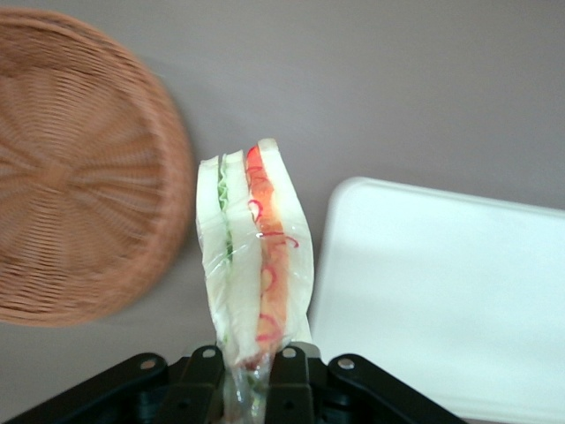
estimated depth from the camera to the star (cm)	Not in view
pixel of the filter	Not in the image
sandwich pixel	column 254, row 260
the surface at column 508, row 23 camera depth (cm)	37.1
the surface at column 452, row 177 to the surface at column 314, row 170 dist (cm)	15.8
